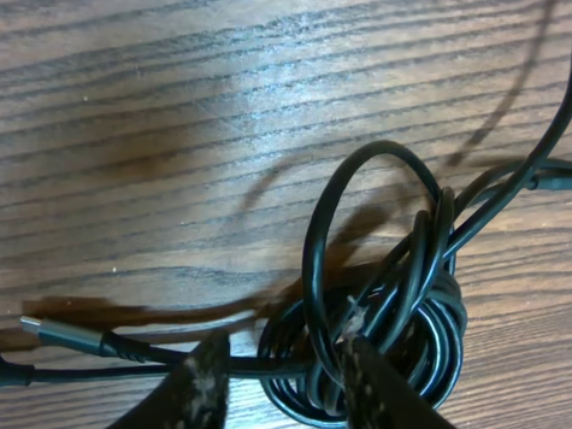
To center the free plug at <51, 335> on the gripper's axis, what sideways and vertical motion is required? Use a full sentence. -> To line the gripper up with the free plug at <51, 335> in its own frame, it should move 81mm left and 23mm down.
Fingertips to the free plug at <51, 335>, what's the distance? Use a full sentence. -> The free plug at <51, 335> is located 89mm from the end effector's fingertips.
